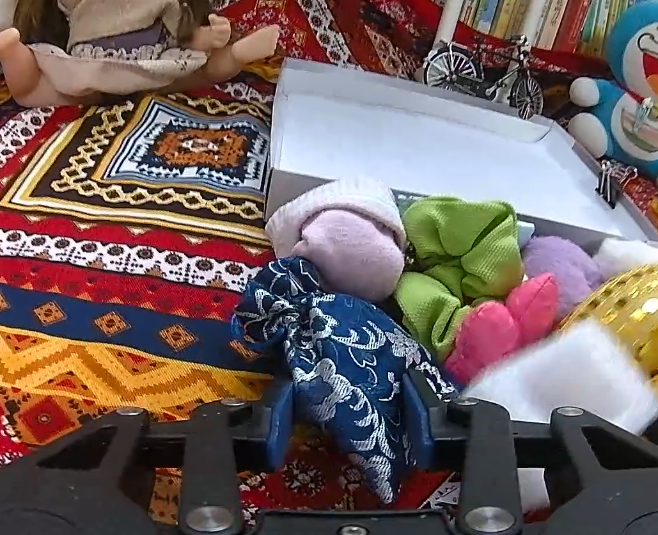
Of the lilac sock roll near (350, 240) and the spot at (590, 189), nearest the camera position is the lilac sock roll near (350, 240).
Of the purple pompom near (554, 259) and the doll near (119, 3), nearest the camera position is the purple pompom.
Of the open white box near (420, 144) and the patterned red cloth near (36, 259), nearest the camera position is the patterned red cloth.
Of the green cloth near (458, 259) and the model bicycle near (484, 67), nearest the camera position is the green cloth.
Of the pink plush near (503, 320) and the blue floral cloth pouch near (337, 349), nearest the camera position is the blue floral cloth pouch.
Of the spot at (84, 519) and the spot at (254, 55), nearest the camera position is the spot at (84, 519).
